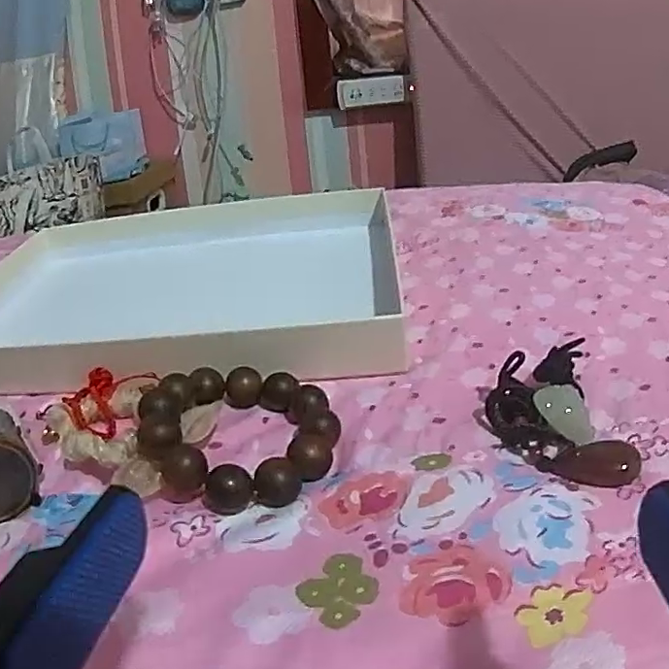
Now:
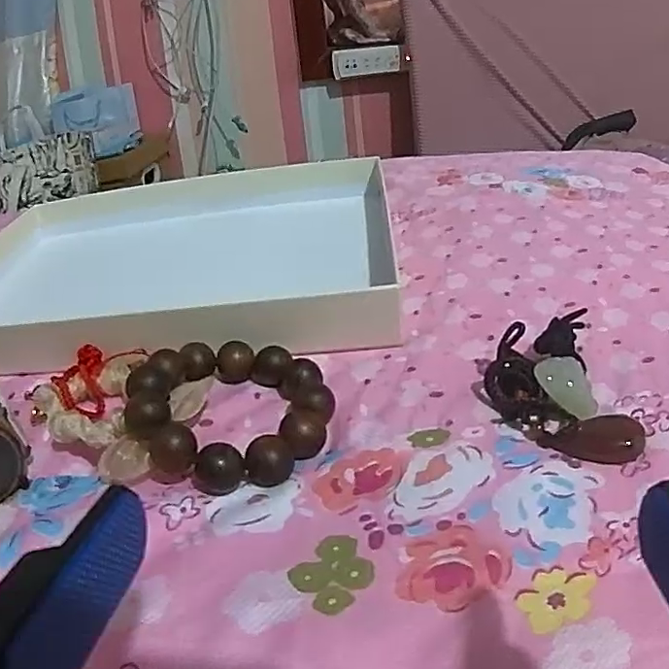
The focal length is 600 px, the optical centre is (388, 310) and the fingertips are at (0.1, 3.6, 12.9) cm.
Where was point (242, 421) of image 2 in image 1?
[250, 443]
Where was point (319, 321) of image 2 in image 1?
[325, 349]
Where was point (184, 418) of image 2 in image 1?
[195, 440]
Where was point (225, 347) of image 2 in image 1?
[234, 372]
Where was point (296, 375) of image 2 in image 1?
[303, 400]
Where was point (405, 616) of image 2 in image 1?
[409, 629]
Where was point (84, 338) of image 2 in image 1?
[95, 360]
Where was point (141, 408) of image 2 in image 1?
[153, 430]
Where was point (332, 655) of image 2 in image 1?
[338, 666]
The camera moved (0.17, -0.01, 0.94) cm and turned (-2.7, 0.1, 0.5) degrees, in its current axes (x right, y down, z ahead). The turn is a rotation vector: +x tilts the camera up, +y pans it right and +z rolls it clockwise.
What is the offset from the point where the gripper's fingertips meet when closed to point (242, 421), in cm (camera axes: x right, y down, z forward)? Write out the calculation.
Same point in image 1: (250, 443)
Lens distortion: small
With the camera's turn undone = (250, 443) rotated by (2.7, -0.1, -0.5) degrees = (251, 415)
Shift in x = 251 - 242 = 9 px, too small to triangulate
Estimated depth ≈ 25.3 cm
Right of the camera ≈ -6.4 cm
Down from the camera ≈ 4.8 cm
From the fingertips = (right, down, depth) - fingertips = (-6.4, 4.8, 25.3) - (0.1, 3.6, 12.9) = (-6.5, 1.2, 12.4) cm
Is that point where the fingertips would close? no
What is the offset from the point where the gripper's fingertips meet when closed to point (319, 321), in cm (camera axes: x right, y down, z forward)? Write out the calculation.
Same point in image 1: (325, 349)
Lens distortion: small
With the camera's turn undone = (325, 349) rotated by (2.7, -0.1, -0.5) degrees = (324, 321)
Shift in x = 324 - 319 = 5 px, too small to triangulate
Estimated depth ≈ 28.5 cm
Right of the camera = (x - centre x) * depth / focal length = (319 - 388) * 28.5 / 600 = -3.3 cm
Down from the camera = (y - centre y) * depth / focal length = (321 - 310) * 28.5 / 600 = 0.5 cm
From the fingertips = (right, down, depth) - fingertips = (-3.3, 0.5, 28.5) - (0.1, 3.6, 12.9) = (-3.4, -3.1, 15.6) cm
Is that point where the fingertips would close? no
